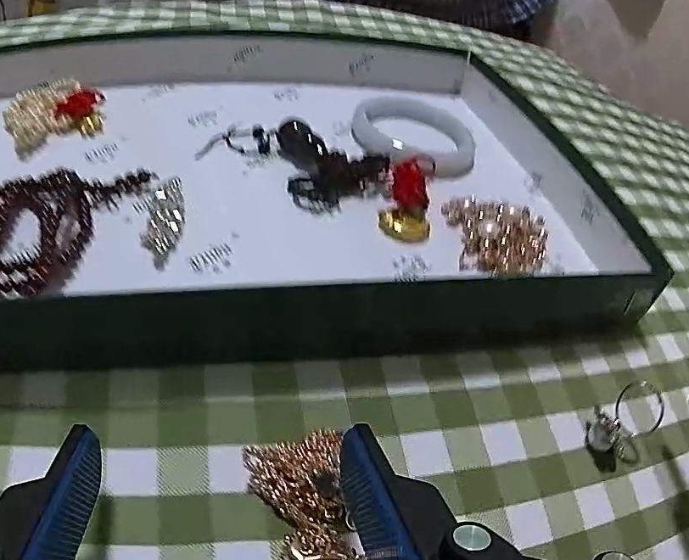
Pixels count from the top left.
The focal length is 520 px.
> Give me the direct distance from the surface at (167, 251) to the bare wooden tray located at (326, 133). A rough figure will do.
I can't answer that: there isn't a bare wooden tray in the photo.
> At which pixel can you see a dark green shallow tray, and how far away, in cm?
(222, 328), 14 cm
